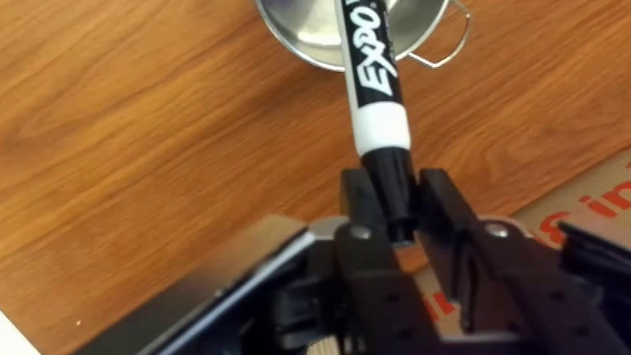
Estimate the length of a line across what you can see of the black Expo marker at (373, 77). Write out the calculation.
Actual span ≈ 1.7 cm
Edges: (346, 82), (397, 74)
Span in the image = √((397 − 346)² + (82 − 74)²) = 52 px
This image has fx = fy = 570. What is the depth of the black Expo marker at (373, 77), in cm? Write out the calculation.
Depth = focal length × actual span ÷ span in the image = 570 × 1.7 ÷ 52 = 18.6 cm
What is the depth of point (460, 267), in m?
0.132
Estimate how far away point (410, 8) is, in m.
0.289
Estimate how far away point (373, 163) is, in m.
0.180
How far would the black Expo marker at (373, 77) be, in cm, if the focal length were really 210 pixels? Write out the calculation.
Depth = focal length × actual span ÷ span in the image = 210 × 1.7 ÷ 52 = 6.9 cm
